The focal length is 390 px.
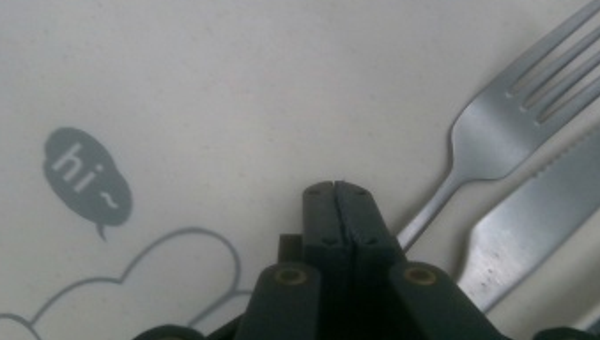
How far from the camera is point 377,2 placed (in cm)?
11.7

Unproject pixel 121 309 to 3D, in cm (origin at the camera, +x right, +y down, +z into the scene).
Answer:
(-5.0, 3.9, 10.6)

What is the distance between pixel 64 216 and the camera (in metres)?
0.107

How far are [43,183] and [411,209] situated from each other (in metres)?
0.106

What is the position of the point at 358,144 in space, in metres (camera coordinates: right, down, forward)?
(0.017, -0.007, 0.113)

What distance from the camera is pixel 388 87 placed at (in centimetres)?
11.5

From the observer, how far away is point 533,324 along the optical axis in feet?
0.354

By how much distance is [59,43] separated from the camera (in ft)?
0.364

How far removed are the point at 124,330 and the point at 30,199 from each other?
4.6 centimetres

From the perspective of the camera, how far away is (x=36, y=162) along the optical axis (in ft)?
0.354

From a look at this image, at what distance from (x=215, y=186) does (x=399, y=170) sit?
54 millimetres

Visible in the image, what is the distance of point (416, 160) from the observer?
114 mm

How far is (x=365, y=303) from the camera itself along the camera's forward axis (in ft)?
0.248

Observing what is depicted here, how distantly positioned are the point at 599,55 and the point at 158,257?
14.5cm

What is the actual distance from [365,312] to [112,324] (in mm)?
74

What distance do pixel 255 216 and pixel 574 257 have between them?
93mm

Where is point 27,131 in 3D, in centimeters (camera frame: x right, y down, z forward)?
(-7.7, -1.1, 10.8)

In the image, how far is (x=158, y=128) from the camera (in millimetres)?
111
